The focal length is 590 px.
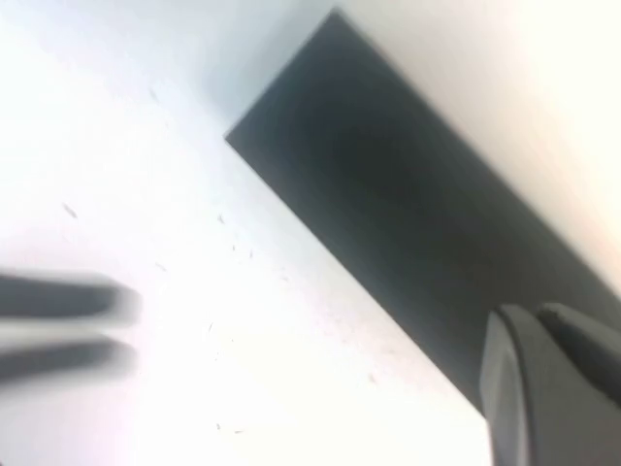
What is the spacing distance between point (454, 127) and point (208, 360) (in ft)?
0.564

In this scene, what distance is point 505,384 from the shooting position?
106 mm

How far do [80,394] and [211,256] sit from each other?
11.6 centimetres

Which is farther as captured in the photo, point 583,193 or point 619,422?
point 583,193

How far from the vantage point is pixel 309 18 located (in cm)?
29.4

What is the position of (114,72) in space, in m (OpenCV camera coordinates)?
(-0.108, -0.096, 0.329)

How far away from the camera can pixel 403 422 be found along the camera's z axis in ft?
0.945

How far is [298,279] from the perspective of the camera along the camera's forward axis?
0.294 m

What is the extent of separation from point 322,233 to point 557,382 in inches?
8.18

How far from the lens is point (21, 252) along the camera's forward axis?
34.6cm

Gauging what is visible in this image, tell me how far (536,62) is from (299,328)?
166mm

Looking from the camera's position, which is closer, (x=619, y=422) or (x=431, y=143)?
(x=619, y=422)

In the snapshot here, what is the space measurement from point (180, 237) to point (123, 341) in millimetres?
68

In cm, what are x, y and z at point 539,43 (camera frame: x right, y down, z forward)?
(10.3, -9.0, 26.5)

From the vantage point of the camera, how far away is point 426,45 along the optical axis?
0.910ft

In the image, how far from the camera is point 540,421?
3.06 inches

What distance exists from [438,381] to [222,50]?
0.199 metres

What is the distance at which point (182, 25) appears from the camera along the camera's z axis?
12.39 inches

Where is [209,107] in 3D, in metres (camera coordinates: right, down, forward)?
(-0.053, -0.074, 0.314)

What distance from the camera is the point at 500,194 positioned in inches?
10.64

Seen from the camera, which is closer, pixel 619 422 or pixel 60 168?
pixel 619 422
